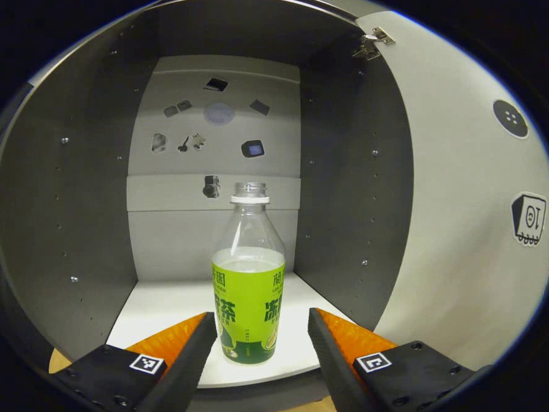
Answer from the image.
**Please work out how wide the bottle is. Roughly is fine.**
around 5 cm

